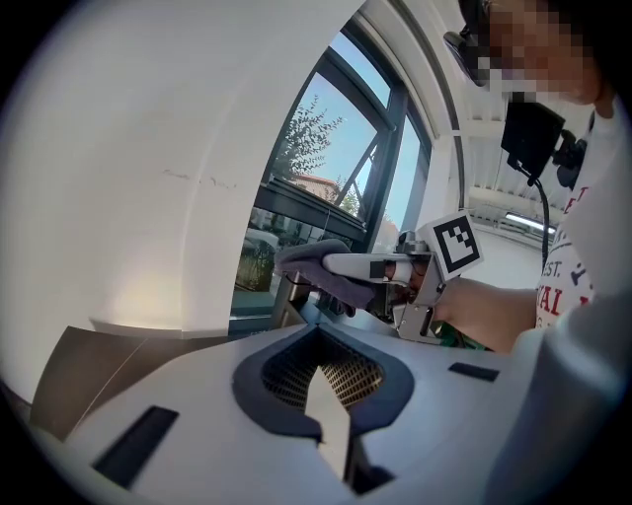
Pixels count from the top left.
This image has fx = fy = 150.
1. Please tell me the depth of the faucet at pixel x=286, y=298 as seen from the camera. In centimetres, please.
23.6
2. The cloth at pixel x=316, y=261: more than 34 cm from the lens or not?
Nope.
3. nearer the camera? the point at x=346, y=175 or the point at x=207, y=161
point at x=207, y=161
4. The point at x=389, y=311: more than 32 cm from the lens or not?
Nope.
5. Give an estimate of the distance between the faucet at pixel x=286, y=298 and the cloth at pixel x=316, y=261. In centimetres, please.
9.1
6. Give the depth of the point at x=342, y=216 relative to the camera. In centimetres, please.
78.0
